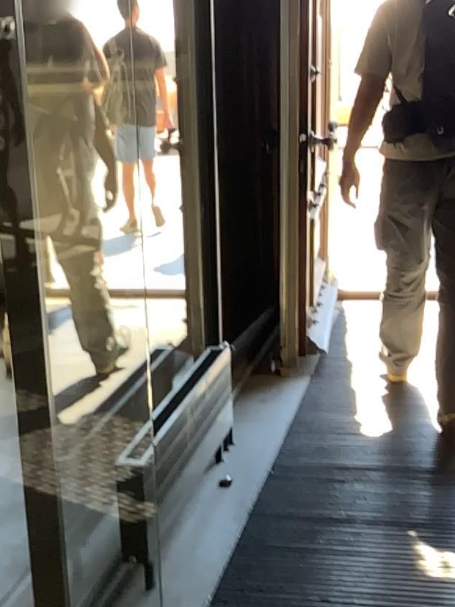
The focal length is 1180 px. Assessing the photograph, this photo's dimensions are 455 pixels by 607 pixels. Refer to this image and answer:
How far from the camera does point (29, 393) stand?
2544mm

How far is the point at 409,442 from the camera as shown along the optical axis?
4.15m

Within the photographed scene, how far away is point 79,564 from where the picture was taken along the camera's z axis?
3198 millimetres

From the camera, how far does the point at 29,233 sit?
2.46 m

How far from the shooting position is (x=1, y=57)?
2.37m

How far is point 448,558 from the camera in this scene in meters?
3.27

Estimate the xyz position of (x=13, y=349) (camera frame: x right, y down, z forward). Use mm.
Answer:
(-460, 98, 2522)

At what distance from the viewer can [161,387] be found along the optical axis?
3.47 metres

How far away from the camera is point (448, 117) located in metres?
4.12

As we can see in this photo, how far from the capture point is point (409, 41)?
163 inches
